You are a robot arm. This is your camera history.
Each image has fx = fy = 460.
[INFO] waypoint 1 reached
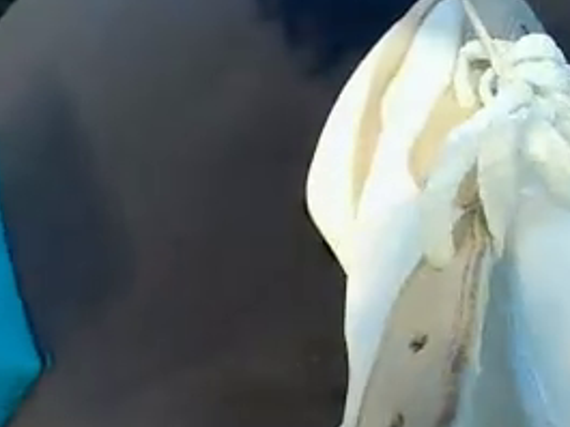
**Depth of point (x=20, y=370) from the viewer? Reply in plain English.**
It's about 335 mm away.

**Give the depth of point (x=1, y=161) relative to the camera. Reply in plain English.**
Roughly 483 mm.

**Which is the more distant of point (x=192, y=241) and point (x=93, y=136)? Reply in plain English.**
Looks like point (x=93, y=136).

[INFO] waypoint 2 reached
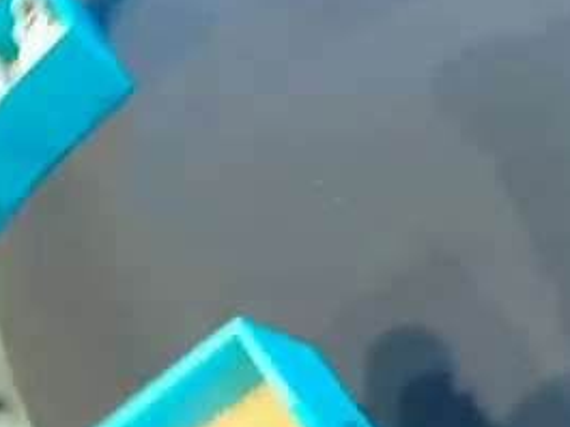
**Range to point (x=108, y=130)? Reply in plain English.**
Maybe 561 mm.

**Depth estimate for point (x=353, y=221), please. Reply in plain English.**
Maybe 407 mm.

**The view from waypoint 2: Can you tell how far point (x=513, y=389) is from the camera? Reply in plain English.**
Around 311 mm.

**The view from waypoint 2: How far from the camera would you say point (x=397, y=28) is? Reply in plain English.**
481 mm, roughly.

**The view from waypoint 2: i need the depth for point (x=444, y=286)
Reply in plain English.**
Close to 361 mm.

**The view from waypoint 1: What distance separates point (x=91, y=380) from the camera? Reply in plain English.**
About 322 mm from the camera.

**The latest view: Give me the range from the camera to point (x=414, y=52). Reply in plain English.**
I'd say 461 mm.

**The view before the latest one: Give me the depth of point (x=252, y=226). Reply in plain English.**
Its depth is about 289 mm.

